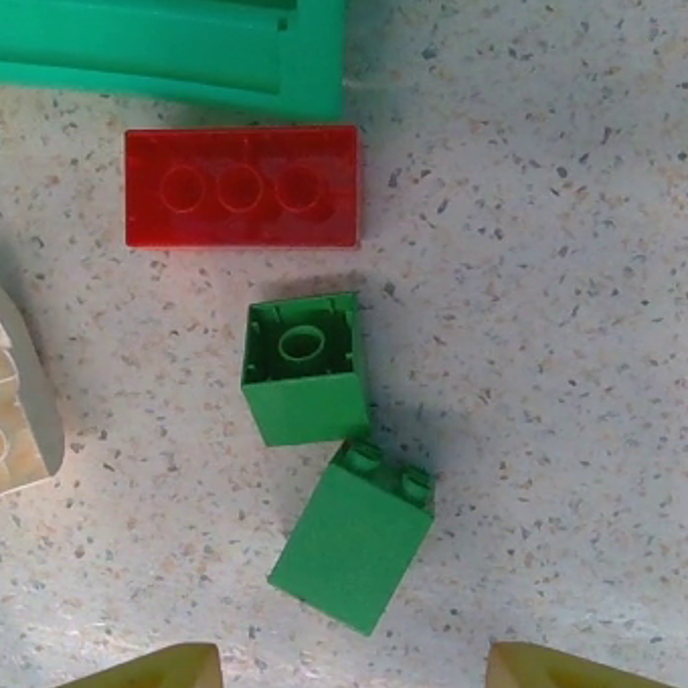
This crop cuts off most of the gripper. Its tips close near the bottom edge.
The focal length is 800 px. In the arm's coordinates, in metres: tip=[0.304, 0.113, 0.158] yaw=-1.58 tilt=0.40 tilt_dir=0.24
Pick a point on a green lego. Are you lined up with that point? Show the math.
Green lego: at (367, 521)
Going straight down, the gripper lands at: (396, 488)
Gap right in the image: about -0.008 m
Gap up in the image: about -0.009 m
Image right, in the arm's axes = (cos(yaw), sin(yaw)) = (cos(-1.58), sin(-1.58)) = (-0.009, -1.000)
Image up, in the arm's axes = (-sin(yaw), cos(yaw)) = (1.000, -0.009)
Move = gap right * image right + gap up * image up = -0.008 * (-0.009, -1.000) + (-0.009) * (1.000, -0.009) = (-0.009, 0.008) m
Target = tip + move = (0.304, 0.113) + (-0.009, 0.008) = (0.295, 0.121) m
Length of the move = sqrt((-0.009)^2 + 0.008^2) = 0.012 m
Lined up (within 0.02 m)? 0.012 < 0.02, so yes
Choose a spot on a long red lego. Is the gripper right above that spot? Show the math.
Long red lego: at (219, 187)
Going straight down, the gripper lands at: (396, 488)
Gap right in the image: about -0.048 m
Gap up in the image: about 0.081 m
Image right, in the arm's axes = (cos(yaw), sin(yaw)) = (cos(-1.58), sin(-1.58)) = (-0.009, -1.000)
Image up, in the arm's axes = (-sin(yaw), cos(yaw)) = (1.000, -0.009)
Move = gap right * image right + gap up * image up = -0.048 * (-0.009, -1.000) + 0.081 * (1.000, -0.009) = (0.081, 0.047) m
Target = tip + move = (0.304, 0.113) + (0.081, 0.047) = (0.385, 0.160) m
Length of the move = sqrt(0.081^2 + 0.047^2) = 0.094 m
Lined up (within 0.02 m)? 0.094 >= 0.02, so no
